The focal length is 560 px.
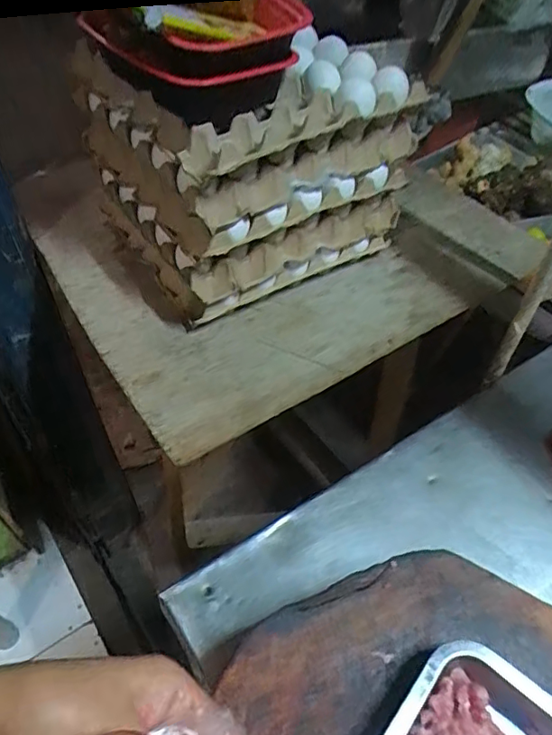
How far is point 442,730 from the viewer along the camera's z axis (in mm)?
413

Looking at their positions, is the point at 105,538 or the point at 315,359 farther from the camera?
the point at 105,538

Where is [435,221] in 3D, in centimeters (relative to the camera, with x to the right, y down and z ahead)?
(22.9, -21.0, 80.1)

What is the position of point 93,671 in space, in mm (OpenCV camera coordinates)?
(-88, 146, 268)

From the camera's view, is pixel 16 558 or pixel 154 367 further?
pixel 16 558

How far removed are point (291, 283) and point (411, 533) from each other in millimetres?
331

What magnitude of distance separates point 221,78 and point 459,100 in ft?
2.74

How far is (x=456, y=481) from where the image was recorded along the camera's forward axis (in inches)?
27.58

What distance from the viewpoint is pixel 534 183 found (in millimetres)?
956

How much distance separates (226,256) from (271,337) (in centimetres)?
10.7

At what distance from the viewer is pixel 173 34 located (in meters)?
0.45

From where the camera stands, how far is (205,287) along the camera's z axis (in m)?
0.61

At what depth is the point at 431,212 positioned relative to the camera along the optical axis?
81.6 cm

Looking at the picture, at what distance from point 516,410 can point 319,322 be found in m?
0.32

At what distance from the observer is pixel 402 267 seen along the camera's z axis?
741 millimetres

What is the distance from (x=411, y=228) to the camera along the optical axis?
0.80 meters

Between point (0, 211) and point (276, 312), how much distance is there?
338 mm

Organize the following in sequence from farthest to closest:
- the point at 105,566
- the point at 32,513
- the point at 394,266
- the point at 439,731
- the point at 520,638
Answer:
the point at 105,566
the point at 32,513
the point at 394,266
the point at 520,638
the point at 439,731

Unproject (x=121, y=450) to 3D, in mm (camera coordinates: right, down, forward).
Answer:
(-418, 226, 1507)

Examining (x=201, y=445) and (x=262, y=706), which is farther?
(x=201, y=445)

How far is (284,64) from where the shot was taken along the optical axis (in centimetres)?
52.1

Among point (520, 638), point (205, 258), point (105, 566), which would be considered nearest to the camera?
point (520, 638)

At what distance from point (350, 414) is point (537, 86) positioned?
887mm
